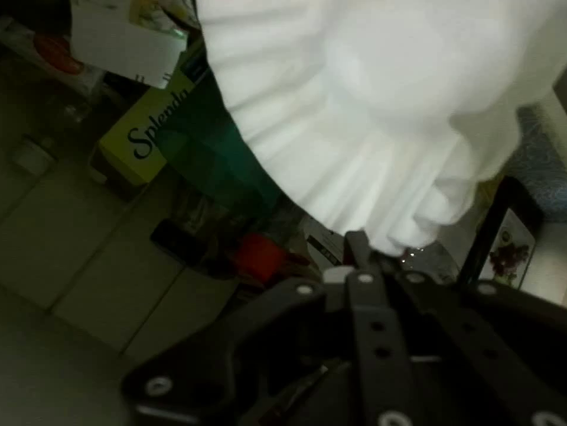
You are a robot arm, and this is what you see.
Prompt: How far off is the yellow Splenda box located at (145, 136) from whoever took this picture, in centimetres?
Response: 34.0 centimetres

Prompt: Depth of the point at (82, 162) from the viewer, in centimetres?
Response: 39.0 centimetres

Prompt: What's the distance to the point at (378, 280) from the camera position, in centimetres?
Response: 12.8 centimetres

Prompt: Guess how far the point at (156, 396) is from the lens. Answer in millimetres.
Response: 83 millimetres

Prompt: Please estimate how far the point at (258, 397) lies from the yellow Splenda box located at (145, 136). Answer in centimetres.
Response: 27.7 centimetres

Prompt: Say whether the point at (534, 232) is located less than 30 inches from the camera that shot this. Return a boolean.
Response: true

